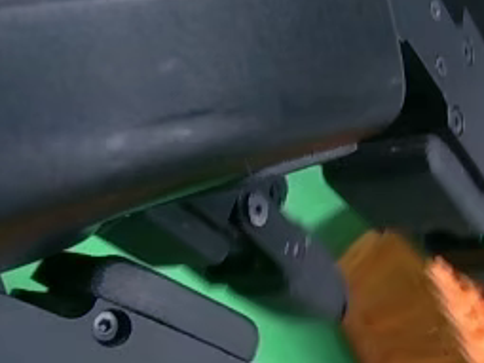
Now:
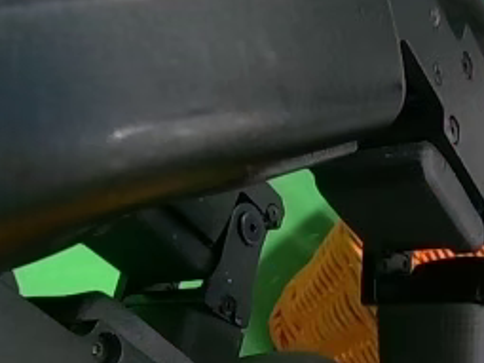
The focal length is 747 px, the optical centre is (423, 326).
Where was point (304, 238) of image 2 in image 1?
hidden
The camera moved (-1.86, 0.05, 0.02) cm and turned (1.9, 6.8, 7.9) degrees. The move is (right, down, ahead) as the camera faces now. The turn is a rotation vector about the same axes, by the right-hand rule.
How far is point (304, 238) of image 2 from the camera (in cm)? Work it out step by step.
Same point in image 1: hidden, so can't triangulate
Depth ≈ 42.6 cm
